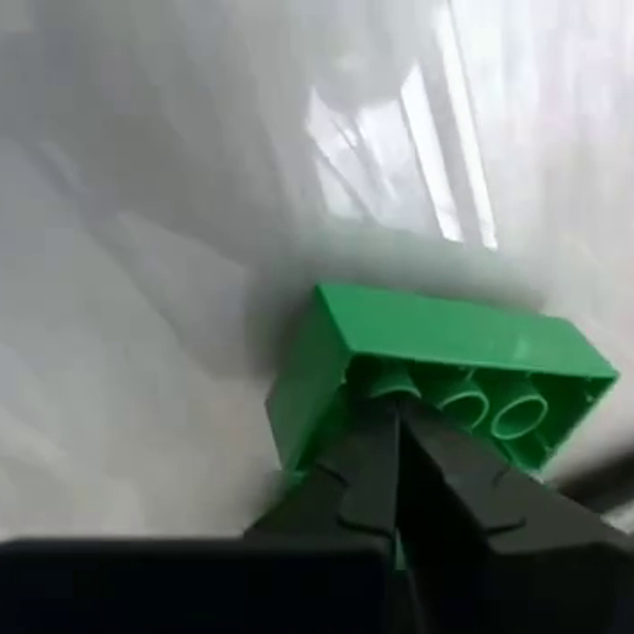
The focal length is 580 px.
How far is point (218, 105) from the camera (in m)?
0.084
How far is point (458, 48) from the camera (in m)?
0.089
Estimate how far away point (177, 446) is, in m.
0.127
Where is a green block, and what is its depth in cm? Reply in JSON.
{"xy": [446, 378], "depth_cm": 10.8}
